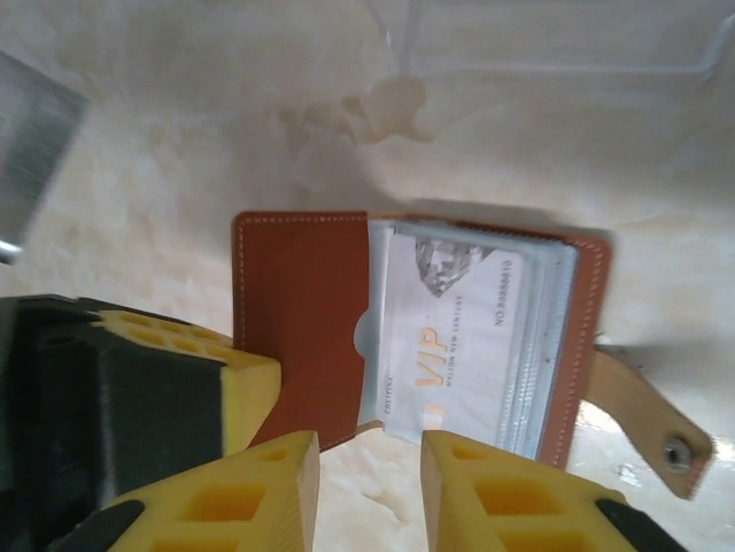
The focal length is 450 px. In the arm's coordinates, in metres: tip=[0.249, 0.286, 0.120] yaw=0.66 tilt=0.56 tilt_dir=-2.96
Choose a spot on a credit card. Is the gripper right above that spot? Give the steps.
Credit card: at (454, 334)
Spot straight below the gripper: (490, 327)
Offset right in the image ≈ -0.014 m
Offset up in the image ≈ -0.005 m
Image right, in the arm's axes = (cos(yaw), sin(yaw)) = (cos(0.66), sin(0.66)) = (0.790, 0.613)
Image up, in the arm's axes = (-sin(yaw), cos(yaw)) = (-0.613, 0.790)
Move = offset right × image right + offset up × image up = -0.014 × (0.790, 0.613) + (-0.005) × (-0.613, 0.790) = (-0.008, -0.013) m
New position = tip + move = (0.249, 0.286) + (-0.008, -0.013) = (0.241, 0.273) m
Length of the move = √((-0.008)² + (-0.013)²) = 0.015 m
Lined up (within 0.02 m)? 0.015 < 0.02, so yes
